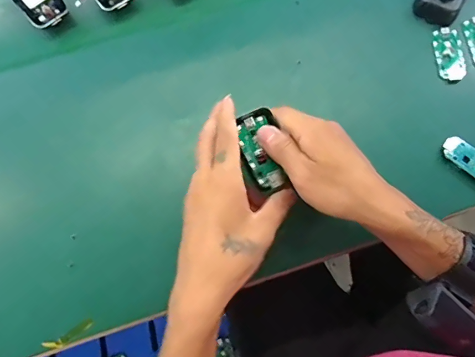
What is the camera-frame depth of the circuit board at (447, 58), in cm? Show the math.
Edges: (443, 27), (455, 82)
True size across the line of sight: about 6.3 cm
Size in the image = sqrt((455 - 443)^2 + (82 - 27)^2) = 56 px
Focal length: about 400 px
Depth = focal length * true size / size in the image = 400 * 6.3 / 56 = 45.0 cm
